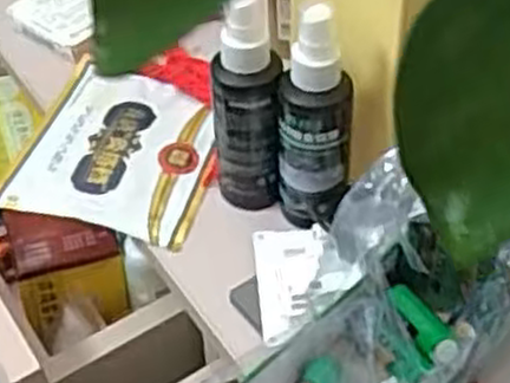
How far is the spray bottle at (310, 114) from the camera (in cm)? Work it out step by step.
Endpoints: (313, 1), (312, 226)
Physical span: about 12.6 cm
Span in pixels = sqrt((313 - 312)^2 + (226 - 1)^2) = 225 px
Focal length: about 900 px
Distance from the camera = focal length * physical span / span in pixels = 900 * 12.6 / 225 = 50.4 cm
